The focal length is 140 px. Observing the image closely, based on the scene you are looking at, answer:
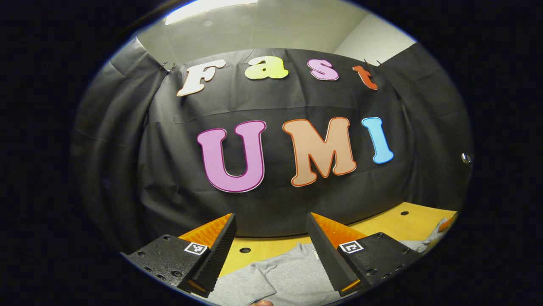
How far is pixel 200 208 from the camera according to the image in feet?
1.732

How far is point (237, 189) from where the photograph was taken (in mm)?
537

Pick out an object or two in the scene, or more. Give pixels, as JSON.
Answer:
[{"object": "sweatshirt", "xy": [292, 275]}]

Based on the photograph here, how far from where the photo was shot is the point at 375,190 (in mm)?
505

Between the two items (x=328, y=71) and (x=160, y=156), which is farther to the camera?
(x=328, y=71)

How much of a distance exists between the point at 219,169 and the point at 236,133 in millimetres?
187

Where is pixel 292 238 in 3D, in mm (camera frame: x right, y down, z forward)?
(104, 454, 521)

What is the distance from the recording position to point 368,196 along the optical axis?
0.510m

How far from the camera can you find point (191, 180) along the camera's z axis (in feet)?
1.742

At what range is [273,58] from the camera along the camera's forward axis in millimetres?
640

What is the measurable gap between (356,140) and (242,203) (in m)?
0.619

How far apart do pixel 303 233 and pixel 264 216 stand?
226 mm

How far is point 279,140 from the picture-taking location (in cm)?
55.6

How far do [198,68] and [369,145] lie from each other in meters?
1.105

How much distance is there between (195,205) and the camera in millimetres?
525

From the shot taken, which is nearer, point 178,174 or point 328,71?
point 178,174

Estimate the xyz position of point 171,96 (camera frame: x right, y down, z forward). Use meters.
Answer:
(-0.578, -0.377, 0.565)
